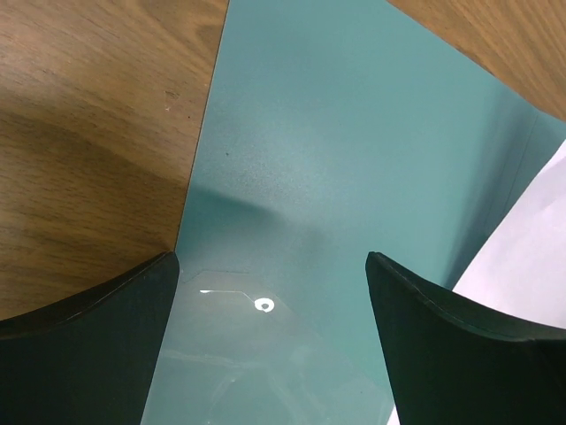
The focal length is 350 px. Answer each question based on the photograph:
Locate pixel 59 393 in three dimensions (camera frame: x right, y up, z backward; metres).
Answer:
(-0.048, -0.038, -0.073)

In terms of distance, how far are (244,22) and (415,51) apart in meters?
0.102

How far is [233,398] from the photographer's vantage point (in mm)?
190

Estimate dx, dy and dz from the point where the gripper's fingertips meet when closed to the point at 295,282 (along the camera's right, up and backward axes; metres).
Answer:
(0.012, -0.017, -0.041)

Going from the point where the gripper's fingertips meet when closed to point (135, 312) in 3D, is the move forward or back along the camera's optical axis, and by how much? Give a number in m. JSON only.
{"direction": "back", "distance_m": 0.041}

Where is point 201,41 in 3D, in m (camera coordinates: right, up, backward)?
(-0.033, 0.069, -0.135)

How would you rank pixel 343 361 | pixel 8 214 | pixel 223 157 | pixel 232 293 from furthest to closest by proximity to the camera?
pixel 343 361 → pixel 232 293 → pixel 223 157 → pixel 8 214

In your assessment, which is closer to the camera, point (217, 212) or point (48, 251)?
point (48, 251)

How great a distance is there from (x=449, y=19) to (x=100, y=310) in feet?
0.742

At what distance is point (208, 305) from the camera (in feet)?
0.549

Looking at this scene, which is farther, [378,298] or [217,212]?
[217,212]

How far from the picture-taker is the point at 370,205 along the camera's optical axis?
0.204m

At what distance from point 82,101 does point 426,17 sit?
17.8 centimetres

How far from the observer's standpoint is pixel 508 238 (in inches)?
9.79

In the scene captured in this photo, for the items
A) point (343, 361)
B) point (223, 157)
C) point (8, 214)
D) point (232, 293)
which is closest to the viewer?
point (8, 214)

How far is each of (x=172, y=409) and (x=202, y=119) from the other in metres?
0.142

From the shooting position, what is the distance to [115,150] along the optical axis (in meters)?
0.130

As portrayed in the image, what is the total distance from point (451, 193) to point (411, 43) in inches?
4.11

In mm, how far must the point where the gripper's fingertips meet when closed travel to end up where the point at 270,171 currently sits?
43

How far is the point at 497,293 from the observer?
0.262m

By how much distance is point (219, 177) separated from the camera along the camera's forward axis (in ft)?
0.504

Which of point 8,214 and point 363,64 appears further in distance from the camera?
point 363,64

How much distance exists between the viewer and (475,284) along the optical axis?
0.260m

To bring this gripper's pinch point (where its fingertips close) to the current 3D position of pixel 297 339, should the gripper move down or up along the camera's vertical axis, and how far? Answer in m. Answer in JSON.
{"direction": "down", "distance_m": 0.053}

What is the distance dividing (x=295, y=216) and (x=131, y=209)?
79mm

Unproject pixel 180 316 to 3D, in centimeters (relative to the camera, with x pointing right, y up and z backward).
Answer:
(-4.9, -4.7, -16.2)

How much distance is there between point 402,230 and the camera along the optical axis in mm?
223
